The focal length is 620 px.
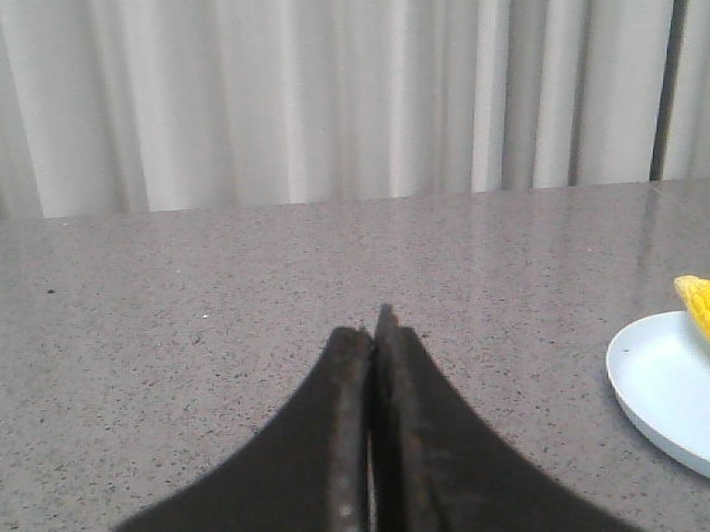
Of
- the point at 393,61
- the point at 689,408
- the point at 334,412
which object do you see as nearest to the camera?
the point at 334,412

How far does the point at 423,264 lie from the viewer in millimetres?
616

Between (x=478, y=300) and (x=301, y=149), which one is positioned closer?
(x=478, y=300)

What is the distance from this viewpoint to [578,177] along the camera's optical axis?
2.744ft

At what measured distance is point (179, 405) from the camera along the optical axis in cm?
43.4

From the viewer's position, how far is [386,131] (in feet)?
2.554

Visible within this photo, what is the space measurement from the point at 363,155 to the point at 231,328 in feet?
1.155

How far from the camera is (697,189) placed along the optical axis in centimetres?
78.1

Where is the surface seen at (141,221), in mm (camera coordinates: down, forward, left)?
(-54, 760, 256)

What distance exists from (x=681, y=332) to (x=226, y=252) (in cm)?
43.4

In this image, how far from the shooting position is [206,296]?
0.575m

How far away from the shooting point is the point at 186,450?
1.291ft

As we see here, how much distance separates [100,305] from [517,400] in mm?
371

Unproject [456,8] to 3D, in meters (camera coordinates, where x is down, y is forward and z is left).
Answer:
(-0.306, 0.723, -0.121)

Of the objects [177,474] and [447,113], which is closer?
[177,474]

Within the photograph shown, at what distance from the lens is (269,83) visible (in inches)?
29.10

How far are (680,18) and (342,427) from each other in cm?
84.3

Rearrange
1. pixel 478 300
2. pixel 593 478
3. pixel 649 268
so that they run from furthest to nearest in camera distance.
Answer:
pixel 649 268
pixel 478 300
pixel 593 478

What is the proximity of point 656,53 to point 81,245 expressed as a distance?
0.718 meters

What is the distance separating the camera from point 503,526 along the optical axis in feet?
0.202

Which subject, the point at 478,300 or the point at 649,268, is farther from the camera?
the point at 649,268

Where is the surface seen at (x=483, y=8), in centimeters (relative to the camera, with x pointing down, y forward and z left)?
(-30.5, 72.0, -15.2)

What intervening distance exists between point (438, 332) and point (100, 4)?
20.90 inches
